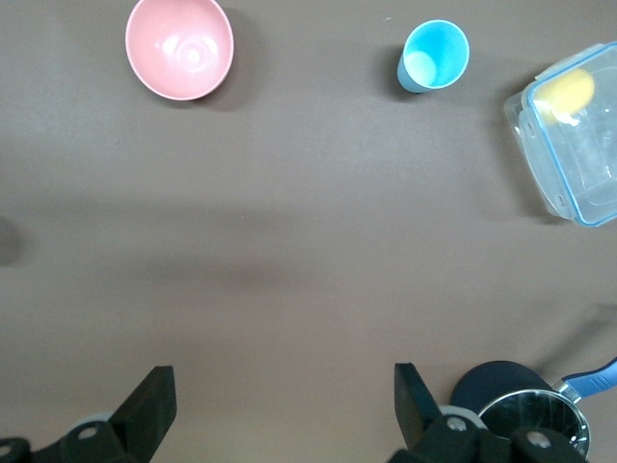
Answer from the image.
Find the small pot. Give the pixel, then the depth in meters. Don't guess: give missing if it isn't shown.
(527, 421), 0.523 m
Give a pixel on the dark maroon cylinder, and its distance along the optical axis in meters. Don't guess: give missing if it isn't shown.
missing
